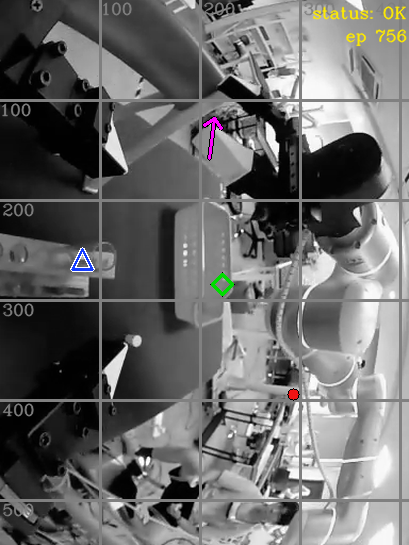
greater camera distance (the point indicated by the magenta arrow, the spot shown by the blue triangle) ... the point indicated by the magenta arrow
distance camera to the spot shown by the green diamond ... 614 millimetres
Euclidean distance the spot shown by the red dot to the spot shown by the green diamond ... 2091 millimetres
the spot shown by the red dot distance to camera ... 2018 millimetres
